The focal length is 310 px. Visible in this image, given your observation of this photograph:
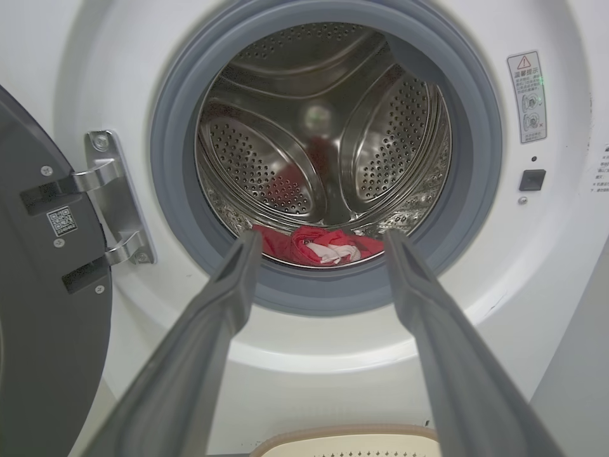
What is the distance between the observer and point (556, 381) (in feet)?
1.892

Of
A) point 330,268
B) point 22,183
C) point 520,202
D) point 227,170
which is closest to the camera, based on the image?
point 22,183

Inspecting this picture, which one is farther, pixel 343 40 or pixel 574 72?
pixel 343 40

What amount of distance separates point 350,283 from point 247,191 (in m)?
0.423

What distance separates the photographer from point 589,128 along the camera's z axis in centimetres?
24.8

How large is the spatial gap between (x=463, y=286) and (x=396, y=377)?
0.154 metres

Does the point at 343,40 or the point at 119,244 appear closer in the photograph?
the point at 119,244

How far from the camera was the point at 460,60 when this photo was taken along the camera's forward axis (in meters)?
0.243

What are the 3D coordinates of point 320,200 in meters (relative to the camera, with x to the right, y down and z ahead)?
(0.040, -0.069, 0.768)

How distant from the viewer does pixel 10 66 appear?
245 millimetres

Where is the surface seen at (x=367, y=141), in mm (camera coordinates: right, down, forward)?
(146, -202, 704)

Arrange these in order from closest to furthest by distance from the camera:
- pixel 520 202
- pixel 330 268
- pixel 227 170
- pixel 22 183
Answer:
pixel 22 183 < pixel 520 202 < pixel 330 268 < pixel 227 170

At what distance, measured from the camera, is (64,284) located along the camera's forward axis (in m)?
0.270

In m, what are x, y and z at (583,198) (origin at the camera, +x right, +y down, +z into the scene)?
(0.275, -0.029, 0.279)

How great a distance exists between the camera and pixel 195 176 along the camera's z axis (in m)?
0.346

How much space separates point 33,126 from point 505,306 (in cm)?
48.1

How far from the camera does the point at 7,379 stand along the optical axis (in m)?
0.245

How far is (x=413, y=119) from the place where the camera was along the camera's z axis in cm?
68.1

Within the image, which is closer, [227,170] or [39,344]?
[39,344]

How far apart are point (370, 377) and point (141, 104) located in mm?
407

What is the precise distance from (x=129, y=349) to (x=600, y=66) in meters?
0.560

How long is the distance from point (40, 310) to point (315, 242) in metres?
0.330

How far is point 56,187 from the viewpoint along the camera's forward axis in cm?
25.4
